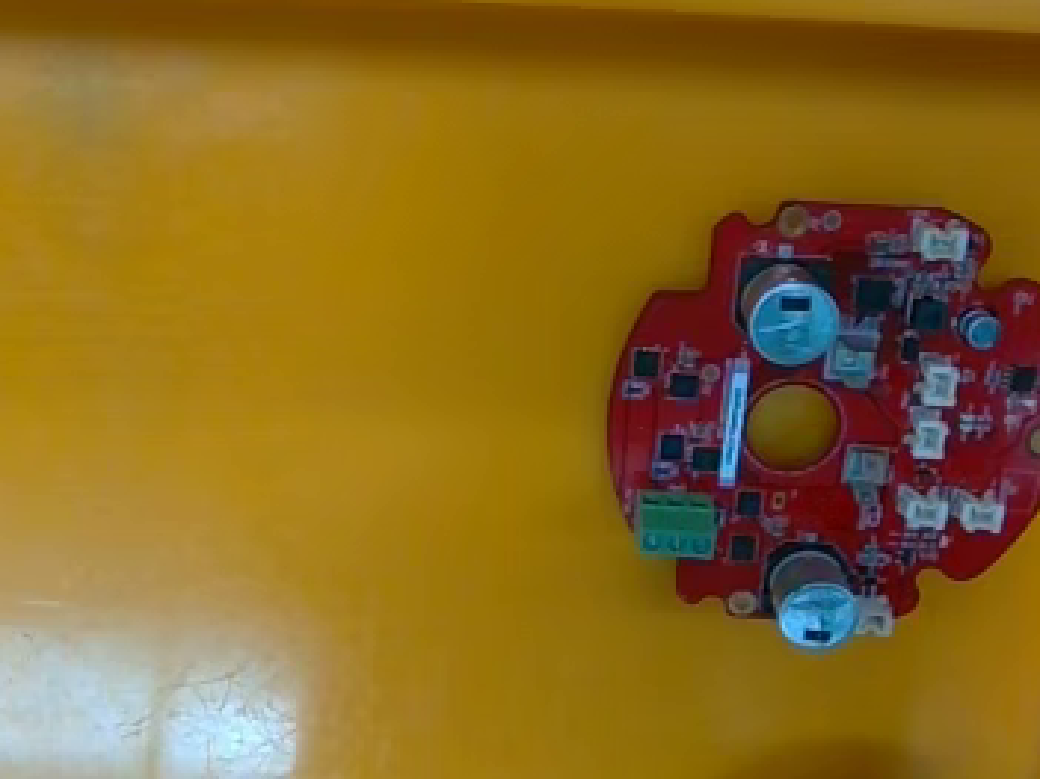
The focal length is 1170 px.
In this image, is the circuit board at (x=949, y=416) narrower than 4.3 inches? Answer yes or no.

yes

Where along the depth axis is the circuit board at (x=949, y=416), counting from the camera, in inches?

9.1

